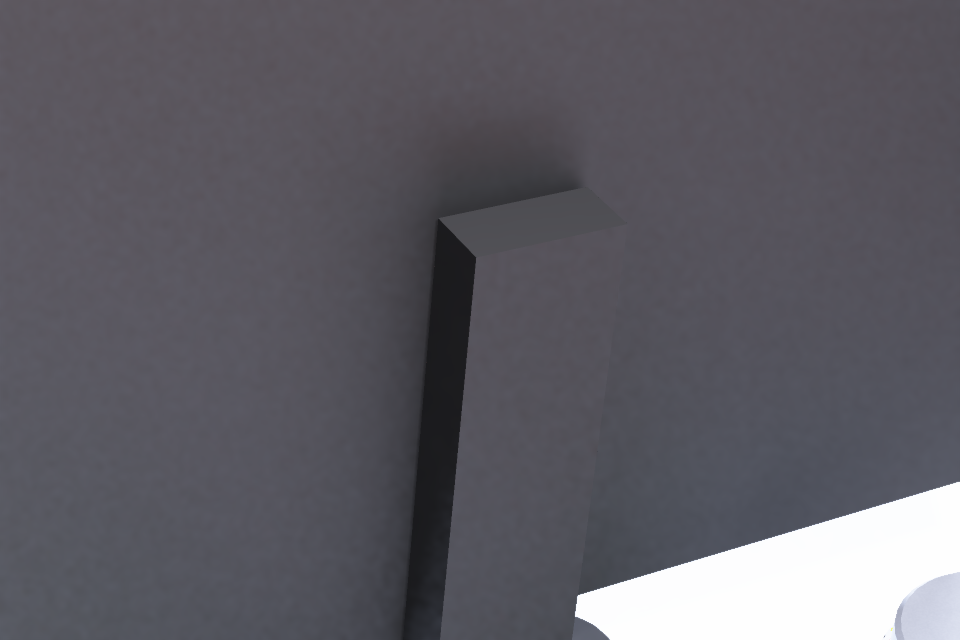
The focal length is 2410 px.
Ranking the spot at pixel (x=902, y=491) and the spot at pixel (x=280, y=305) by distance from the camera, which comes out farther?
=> The spot at pixel (x=902, y=491).
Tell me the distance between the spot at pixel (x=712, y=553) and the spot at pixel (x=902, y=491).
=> 90 mm.
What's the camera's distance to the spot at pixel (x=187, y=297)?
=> 730 mm.
